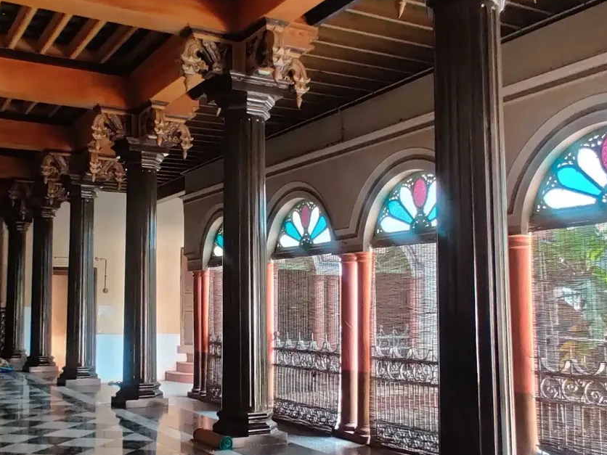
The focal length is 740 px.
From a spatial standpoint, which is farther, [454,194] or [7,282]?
[7,282]

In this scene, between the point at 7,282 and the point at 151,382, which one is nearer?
the point at 151,382

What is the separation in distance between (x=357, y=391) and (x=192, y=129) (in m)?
4.19

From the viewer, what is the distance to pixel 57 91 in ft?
25.6

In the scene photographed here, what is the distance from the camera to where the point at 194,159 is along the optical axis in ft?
39.5

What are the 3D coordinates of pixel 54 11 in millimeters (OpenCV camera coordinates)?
(-2131, -1841, 6224)

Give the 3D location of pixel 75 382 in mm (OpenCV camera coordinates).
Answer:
(-3026, 2060, 9544)

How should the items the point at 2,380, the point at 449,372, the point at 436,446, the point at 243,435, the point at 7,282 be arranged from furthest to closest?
the point at 7,282
the point at 2,380
the point at 436,446
the point at 243,435
the point at 449,372

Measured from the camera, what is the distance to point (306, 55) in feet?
24.3

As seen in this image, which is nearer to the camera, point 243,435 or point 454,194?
point 454,194

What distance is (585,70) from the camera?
614cm

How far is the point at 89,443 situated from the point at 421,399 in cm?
348

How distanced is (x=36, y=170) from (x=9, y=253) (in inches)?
88.7

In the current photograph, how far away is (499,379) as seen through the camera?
3.64 meters

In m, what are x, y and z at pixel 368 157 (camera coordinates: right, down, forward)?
(0.73, -0.80, 8.60)

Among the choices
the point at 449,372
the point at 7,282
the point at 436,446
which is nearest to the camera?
the point at 449,372

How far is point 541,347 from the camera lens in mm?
6552

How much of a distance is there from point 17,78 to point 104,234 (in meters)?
7.55

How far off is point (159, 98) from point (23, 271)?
6947mm

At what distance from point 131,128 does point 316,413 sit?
4089 mm

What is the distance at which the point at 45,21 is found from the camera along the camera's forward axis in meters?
7.00

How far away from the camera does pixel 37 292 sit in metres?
11.9

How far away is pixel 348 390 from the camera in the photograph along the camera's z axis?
866 centimetres
